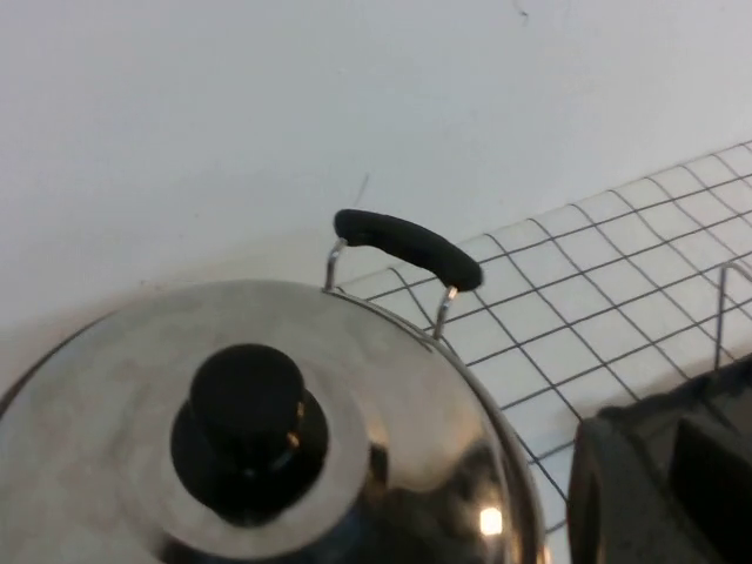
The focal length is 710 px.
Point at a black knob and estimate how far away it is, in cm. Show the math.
Pixel: (247, 390)
Endpoints: (246, 344), (246, 471)
Span in pixels = 471 - 344 = 127 px
Real span ≈ 4.7 cm
Depth = focal length · real span / span in pixels = 710 · 4.7 / 127 = 26.3 cm
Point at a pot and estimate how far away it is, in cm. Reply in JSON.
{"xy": [236, 422], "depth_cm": 24.7}
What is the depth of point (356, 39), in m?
0.416
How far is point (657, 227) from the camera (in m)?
0.686
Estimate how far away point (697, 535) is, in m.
0.077
